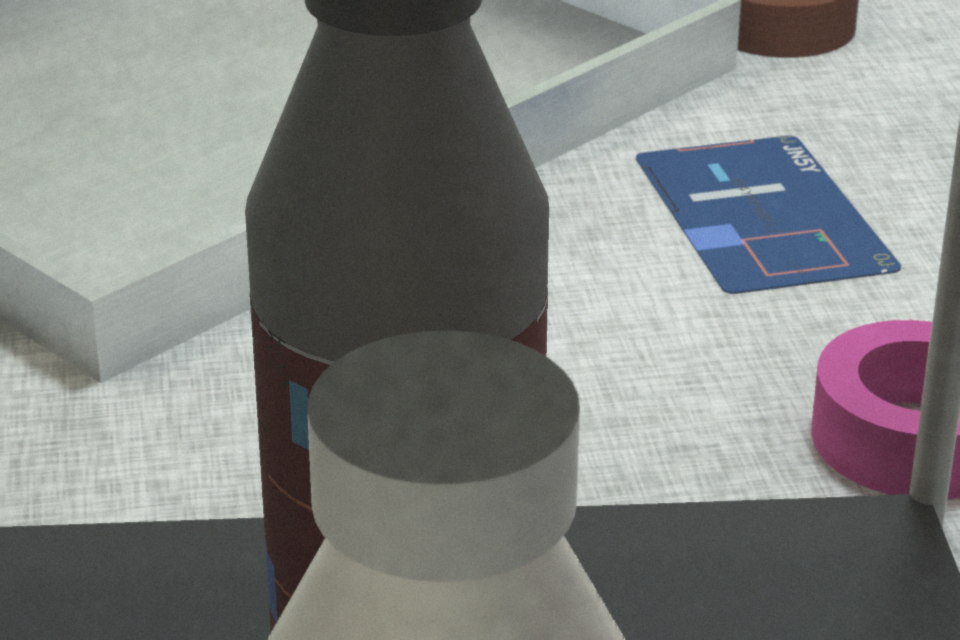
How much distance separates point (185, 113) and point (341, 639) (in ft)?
1.55

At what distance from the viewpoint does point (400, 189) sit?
1.199 ft

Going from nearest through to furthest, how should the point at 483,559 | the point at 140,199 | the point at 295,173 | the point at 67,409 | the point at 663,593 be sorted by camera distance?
the point at 483,559, the point at 295,173, the point at 663,593, the point at 67,409, the point at 140,199

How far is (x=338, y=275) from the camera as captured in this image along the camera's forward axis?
1.212ft

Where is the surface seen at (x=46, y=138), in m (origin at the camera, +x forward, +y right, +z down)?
(0.686, -0.136, -0.057)

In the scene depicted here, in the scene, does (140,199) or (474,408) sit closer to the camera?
(474,408)

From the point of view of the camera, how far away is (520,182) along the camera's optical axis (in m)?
0.38

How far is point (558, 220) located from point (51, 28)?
8.41 inches

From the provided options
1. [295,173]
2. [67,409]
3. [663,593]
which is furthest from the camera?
[67,409]

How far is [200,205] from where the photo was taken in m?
0.65

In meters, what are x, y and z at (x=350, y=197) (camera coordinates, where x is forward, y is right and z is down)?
(0.367, -0.022, -0.021)

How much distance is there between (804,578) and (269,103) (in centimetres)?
28.7

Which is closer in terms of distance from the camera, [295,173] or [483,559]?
[483,559]

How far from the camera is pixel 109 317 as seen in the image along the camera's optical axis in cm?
56.8

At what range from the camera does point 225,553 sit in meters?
0.50

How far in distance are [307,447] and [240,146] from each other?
302mm

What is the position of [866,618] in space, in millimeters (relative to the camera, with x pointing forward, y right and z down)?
(481, 85, 65)

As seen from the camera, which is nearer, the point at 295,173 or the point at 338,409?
the point at 338,409

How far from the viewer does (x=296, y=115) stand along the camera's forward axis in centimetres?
37.3

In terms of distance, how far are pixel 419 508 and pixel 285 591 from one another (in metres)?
0.19

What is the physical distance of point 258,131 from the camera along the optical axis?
0.69 m

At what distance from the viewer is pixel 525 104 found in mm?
661

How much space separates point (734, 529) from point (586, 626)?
261 millimetres
